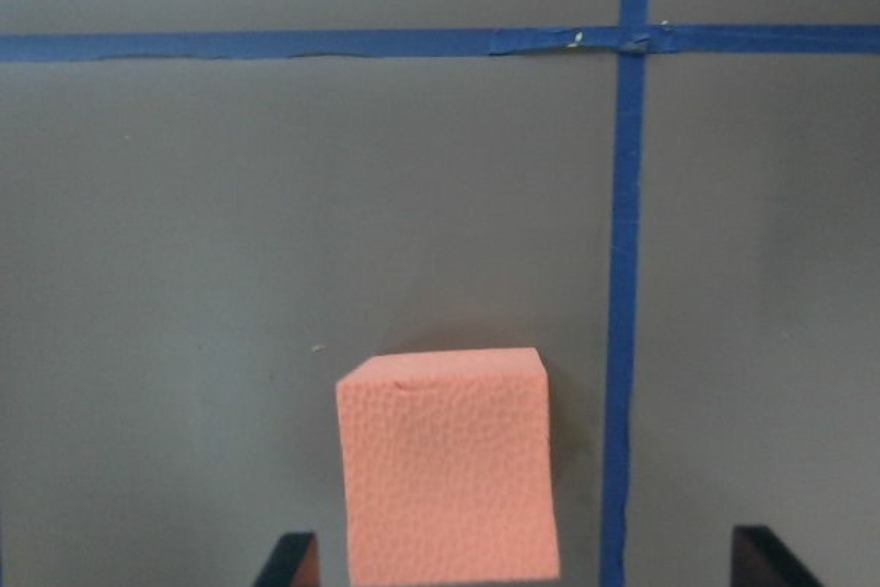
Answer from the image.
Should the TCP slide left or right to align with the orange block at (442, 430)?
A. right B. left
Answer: B.
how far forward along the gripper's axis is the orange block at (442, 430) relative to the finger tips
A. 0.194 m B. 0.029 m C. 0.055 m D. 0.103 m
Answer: B.
